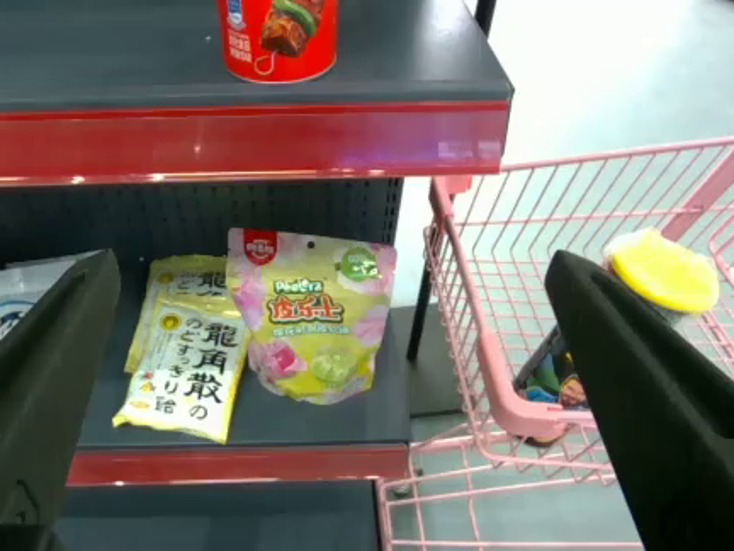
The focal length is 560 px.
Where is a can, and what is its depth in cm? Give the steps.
Pixel: (279, 16)
Endpoints: (223, 33), (337, 33)
Apparent span = 337 - 223 = 114 px
True span ≈ 6.3 cm
Depth = focal length · true span / apparent span = 560 · 6.3 / 114 = 30.9 cm
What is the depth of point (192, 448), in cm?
63.5
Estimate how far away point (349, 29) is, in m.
0.373
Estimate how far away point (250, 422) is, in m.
0.653
